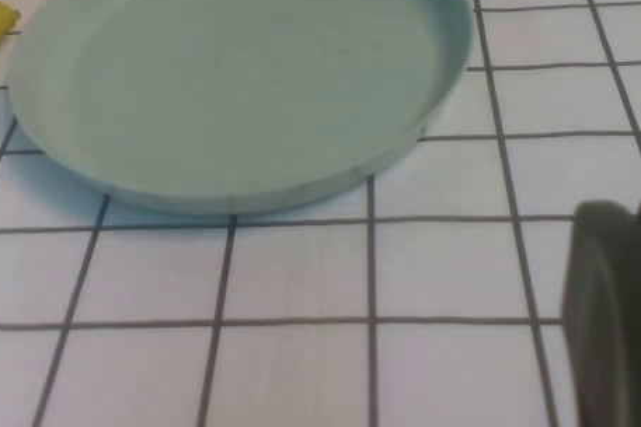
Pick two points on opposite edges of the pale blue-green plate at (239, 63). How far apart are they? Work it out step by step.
Actual size ~ 18.8 cm
Edge pixels: (16, 109), (470, 19)
Apparent size = sqrt((470 - 16)**2 + (109 - 19)**2) = 463 px
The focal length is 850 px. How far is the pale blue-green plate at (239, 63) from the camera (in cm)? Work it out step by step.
Distance from the camera = focal length * actual size / apparent size = 850 * 18.8 / 463 = 34.5 cm
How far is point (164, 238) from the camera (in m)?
0.301
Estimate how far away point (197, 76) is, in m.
0.365
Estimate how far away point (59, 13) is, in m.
0.389
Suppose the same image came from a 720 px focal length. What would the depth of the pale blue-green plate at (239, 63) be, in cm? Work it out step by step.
Distance from the camera = focal length * actual size / apparent size = 720 * 18.8 / 463 = 29.2 cm
